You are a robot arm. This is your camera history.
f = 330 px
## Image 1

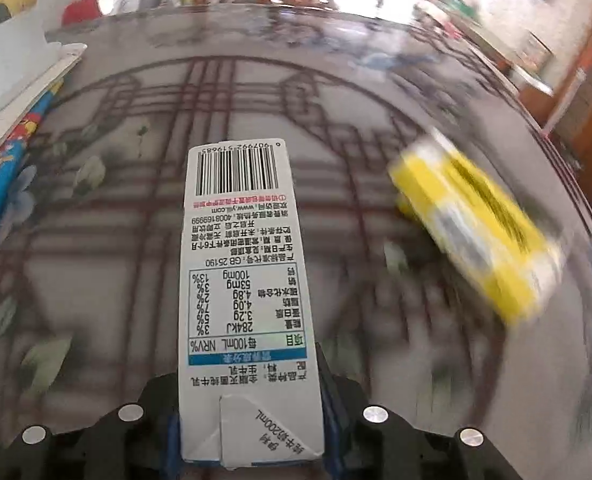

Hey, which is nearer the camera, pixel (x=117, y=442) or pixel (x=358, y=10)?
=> It looks like pixel (x=117, y=442) is nearer.
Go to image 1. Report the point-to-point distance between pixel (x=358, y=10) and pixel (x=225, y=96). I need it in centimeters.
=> roughly 43 cm
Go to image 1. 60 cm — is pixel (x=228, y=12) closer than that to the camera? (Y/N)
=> Y.
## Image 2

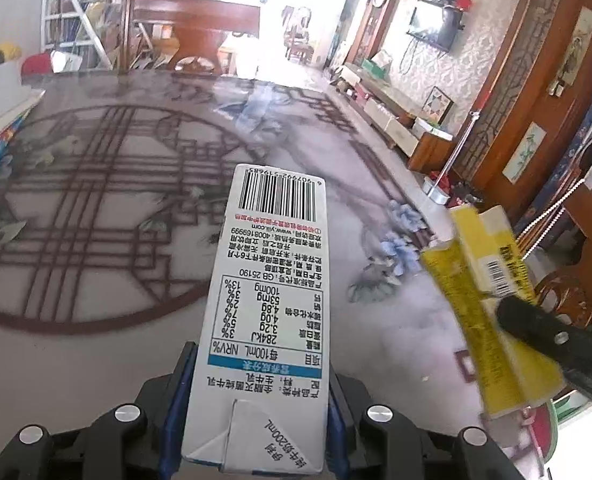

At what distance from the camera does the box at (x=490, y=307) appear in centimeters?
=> It's 14 cm away.
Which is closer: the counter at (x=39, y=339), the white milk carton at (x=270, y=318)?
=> the white milk carton
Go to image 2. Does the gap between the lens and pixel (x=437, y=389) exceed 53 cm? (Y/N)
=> N.
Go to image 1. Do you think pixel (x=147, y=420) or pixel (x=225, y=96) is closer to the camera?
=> The closer one is pixel (x=147, y=420).
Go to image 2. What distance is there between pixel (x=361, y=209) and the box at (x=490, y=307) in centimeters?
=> Close to 30 cm.
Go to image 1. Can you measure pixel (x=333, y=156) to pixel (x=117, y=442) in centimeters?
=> My estimate is 22 cm.
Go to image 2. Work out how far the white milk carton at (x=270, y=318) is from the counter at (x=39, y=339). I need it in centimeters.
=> Looks like 20 cm.
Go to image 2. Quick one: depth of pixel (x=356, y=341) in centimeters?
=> 27 cm from the camera.
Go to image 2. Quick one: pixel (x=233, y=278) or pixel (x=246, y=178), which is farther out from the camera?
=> That's pixel (x=246, y=178).
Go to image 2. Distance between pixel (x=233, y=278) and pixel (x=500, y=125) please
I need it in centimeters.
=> Straight line: 263 cm.
